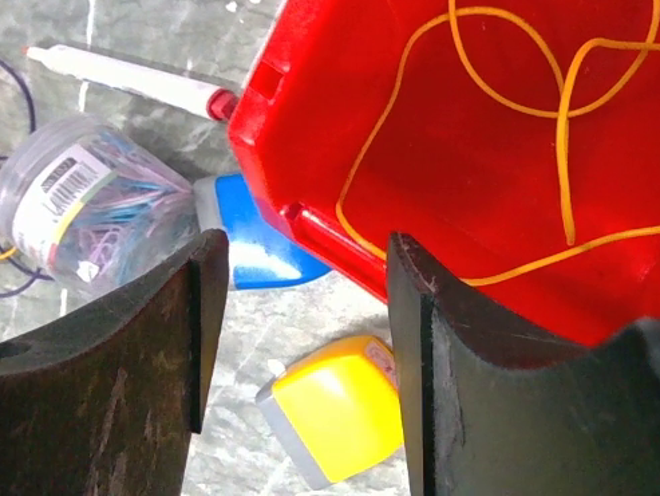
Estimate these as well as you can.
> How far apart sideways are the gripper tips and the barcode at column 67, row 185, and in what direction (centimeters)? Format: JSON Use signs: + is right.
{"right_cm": -8.4}
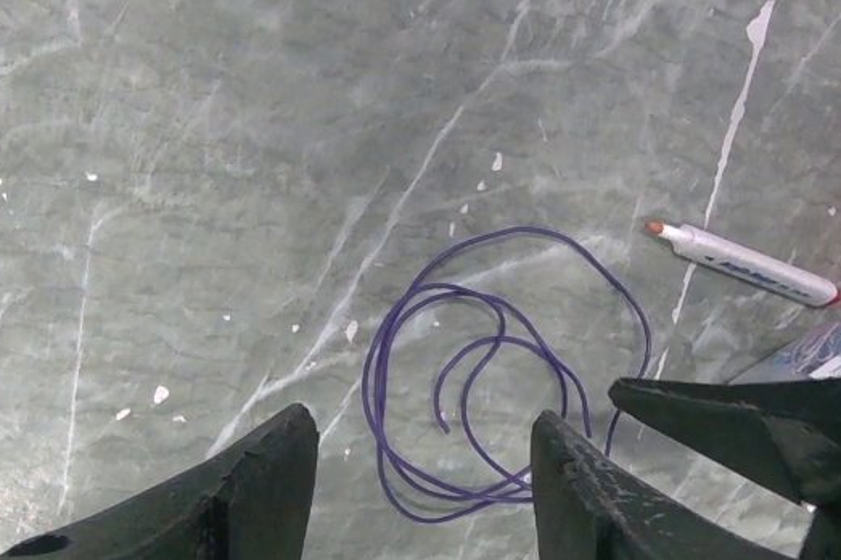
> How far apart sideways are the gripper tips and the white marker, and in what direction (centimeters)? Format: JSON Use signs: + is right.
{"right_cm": 13.0}
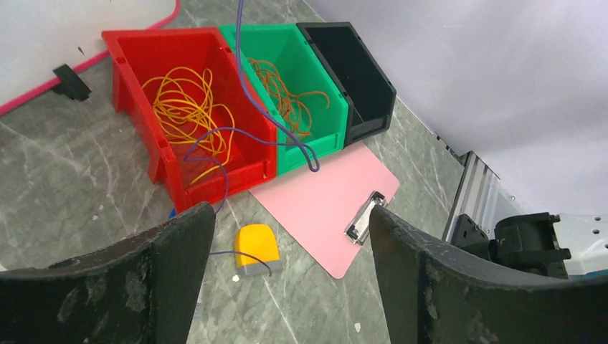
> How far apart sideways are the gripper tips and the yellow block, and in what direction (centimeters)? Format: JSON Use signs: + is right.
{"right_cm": -4.4}
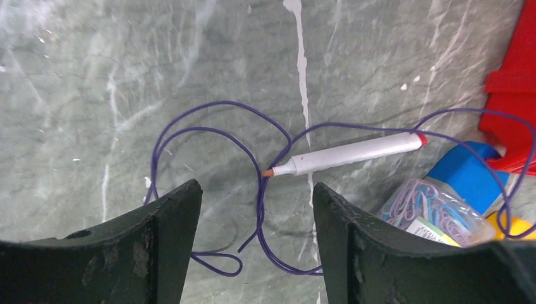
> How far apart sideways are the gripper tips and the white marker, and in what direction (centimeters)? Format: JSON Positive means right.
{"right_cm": 6.1}
